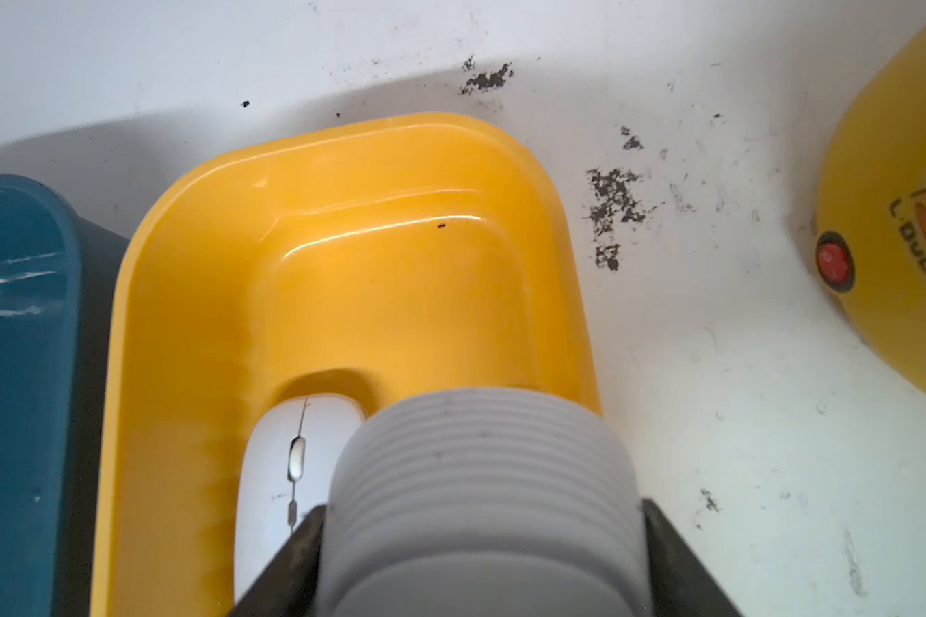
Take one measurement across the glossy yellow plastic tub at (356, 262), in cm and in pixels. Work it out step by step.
True size ≈ 17.2 cm
Edges: (100, 474), (555, 193)
Size in pixels = √((555 - 100)² + (474 - 193)²) = 535 px
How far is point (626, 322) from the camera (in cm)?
20.5
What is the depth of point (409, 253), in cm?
22.1
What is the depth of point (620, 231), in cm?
21.5
